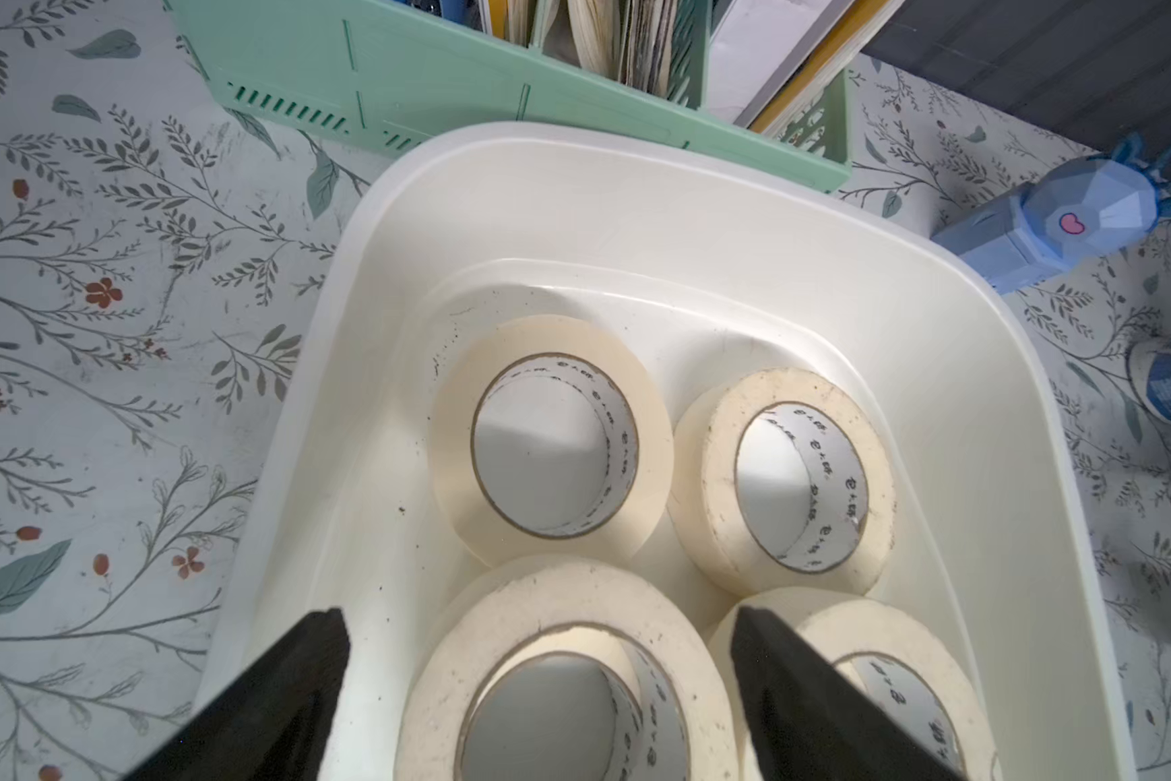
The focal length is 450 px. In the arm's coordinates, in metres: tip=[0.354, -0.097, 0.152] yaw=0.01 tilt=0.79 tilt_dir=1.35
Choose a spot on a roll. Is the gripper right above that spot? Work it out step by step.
Roll: pixel (559, 596)
Going straight down, the gripper lands at: (492, 589)
Gap right in the image: about 0.025 m
Gap up in the image: about -0.002 m
Image right, in the arm's axes = (cos(yaw), sin(yaw)) = (cos(0.01), sin(0.01)) = (1.000, 0.010)
Image up, in the arm's axes = (-sin(yaw), cos(yaw)) = (-0.010, 1.000)
Move = gap right * image right + gap up * image up = 0.025 * (1.000, 0.010) + (-0.002) * (-0.010, 1.000) = (0.025, -0.002) m
Target = tip + move = (0.354, -0.097) + (0.025, -0.002) = (0.379, -0.099) m
Distance to move = sqrt(0.025^2 + (-0.002)^2) = 0.025 m
Lined up (within 0.02 m)? 0.025 >= 0.02, so no
